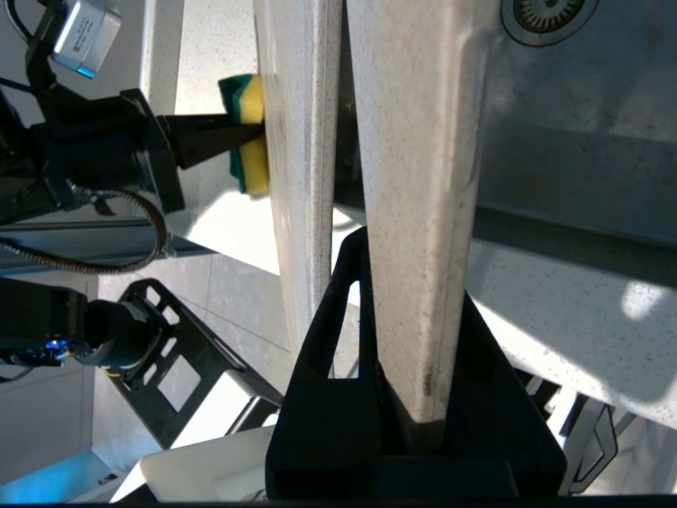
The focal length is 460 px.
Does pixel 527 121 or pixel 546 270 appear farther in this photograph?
pixel 527 121

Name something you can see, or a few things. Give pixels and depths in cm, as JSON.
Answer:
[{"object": "sink", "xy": [627, 142], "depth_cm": 50.8}]

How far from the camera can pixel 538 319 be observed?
0.379 meters

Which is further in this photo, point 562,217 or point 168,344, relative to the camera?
point 168,344

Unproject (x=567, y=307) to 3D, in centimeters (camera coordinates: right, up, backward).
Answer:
(18.4, -4.3, -36.5)

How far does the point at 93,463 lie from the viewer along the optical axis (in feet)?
8.898

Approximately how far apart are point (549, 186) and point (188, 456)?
0.491m

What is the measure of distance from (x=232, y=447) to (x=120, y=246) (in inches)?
15.81

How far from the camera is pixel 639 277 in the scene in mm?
342

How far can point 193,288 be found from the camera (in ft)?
6.669

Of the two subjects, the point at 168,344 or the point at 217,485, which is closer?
the point at 217,485

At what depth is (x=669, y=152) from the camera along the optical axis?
48.7 centimetres

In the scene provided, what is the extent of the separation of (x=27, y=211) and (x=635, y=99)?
0.590m

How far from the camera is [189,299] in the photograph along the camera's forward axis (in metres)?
2.055

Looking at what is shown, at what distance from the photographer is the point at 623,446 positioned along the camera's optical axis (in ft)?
3.374

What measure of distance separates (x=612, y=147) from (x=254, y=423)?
1.740 feet

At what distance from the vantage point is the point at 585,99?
52.6cm

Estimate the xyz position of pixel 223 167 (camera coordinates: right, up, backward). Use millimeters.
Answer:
(-151, 113, -597)
